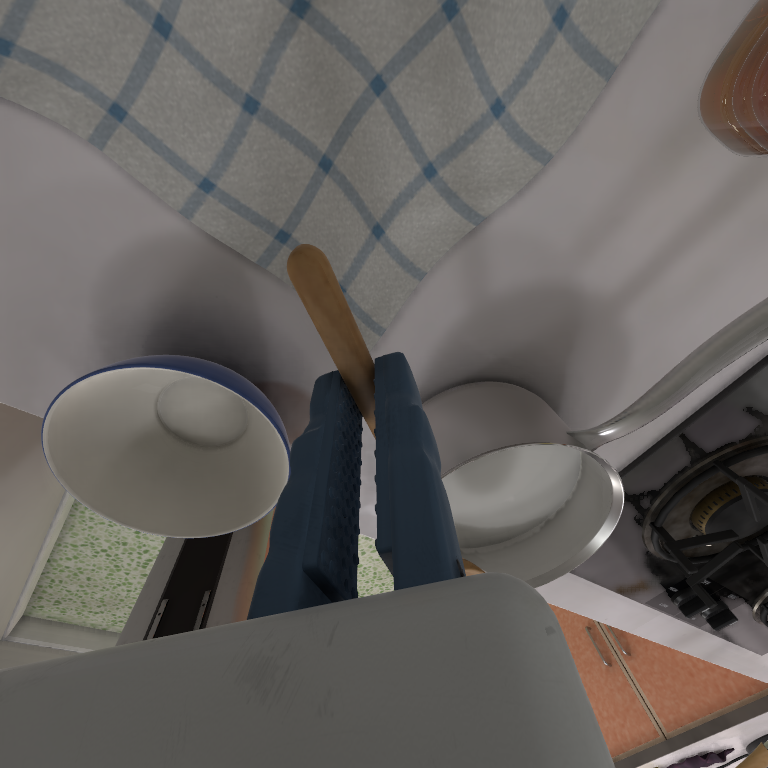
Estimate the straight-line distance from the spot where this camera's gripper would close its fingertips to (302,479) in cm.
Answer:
5.6

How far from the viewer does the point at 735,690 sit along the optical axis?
3.349 feet

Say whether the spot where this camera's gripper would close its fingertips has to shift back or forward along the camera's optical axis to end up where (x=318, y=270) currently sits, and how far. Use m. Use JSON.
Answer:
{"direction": "back", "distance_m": 0.037}

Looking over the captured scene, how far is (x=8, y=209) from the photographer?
0.696ft

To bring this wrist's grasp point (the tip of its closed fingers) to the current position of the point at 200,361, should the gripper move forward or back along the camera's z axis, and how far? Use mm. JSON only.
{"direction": "forward", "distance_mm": 84}

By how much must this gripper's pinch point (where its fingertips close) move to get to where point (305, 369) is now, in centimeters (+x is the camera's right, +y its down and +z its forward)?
(-6.3, -1.1, 15.0)

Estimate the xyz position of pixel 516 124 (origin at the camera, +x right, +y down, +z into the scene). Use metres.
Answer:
(0.081, -0.159, 0.218)

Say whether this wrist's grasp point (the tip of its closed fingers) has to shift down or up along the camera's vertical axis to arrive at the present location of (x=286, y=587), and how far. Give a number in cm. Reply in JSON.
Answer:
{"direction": "down", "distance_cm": 4.0}

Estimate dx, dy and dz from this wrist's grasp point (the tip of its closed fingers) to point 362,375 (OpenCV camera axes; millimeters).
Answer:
(-7, -2, -14)

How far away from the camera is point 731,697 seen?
1.02 metres

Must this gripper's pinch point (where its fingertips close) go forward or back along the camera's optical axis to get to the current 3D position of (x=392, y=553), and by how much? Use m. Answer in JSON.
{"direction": "back", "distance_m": 0.070}

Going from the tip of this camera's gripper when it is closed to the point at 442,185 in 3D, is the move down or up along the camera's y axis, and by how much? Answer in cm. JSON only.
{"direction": "up", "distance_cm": 12.7}

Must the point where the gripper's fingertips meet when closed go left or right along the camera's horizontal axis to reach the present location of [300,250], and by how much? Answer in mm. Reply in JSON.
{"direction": "left", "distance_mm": 22}

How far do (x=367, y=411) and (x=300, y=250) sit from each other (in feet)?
0.20

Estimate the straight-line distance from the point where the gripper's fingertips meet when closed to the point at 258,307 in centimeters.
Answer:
16.0

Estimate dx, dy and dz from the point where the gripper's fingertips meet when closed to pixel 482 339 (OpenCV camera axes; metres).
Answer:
(0.081, -0.035, 0.154)

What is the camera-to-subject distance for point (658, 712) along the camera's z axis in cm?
112.5

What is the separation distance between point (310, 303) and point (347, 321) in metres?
0.01

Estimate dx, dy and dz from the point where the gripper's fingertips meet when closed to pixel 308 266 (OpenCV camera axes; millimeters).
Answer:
(-20, -31, -38)
